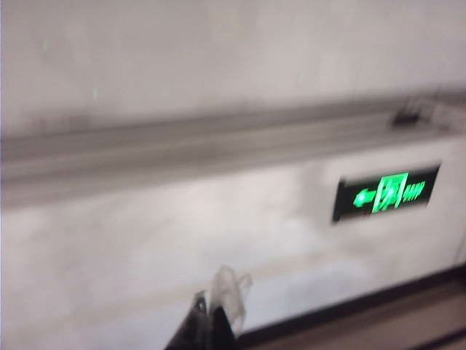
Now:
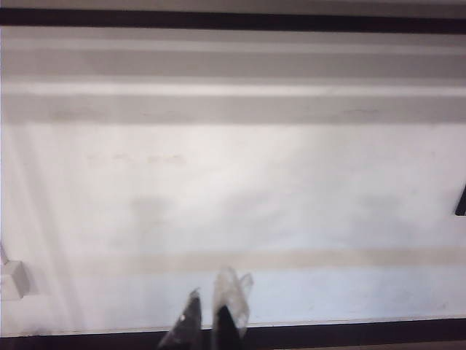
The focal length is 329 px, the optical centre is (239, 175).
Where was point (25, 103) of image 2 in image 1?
out of view
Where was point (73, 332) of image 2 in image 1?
out of view
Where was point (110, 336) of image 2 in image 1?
out of view
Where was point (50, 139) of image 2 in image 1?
out of view
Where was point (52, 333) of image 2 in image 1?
out of view
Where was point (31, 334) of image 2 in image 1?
out of view
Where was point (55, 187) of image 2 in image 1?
out of view
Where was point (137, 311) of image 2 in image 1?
out of view
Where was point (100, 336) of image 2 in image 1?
out of view
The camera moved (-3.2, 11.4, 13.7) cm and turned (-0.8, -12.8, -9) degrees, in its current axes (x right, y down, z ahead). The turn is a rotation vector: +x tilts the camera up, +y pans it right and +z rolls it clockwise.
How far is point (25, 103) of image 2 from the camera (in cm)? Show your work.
In image 1: out of view, so can't triangulate
Estimated depth: about 61.7 cm
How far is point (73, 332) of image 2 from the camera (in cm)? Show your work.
In image 1: out of view, so can't triangulate
Estimated depth: about 92.0 cm
